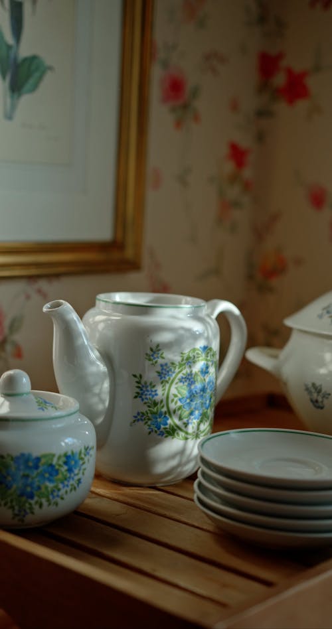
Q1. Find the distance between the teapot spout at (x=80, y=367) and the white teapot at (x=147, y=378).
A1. roughly 5.2 centimeters

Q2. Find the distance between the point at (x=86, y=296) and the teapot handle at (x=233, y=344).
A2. roughly 22.1 centimeters

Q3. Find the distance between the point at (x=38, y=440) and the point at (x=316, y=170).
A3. roughly 64.0 centimeters

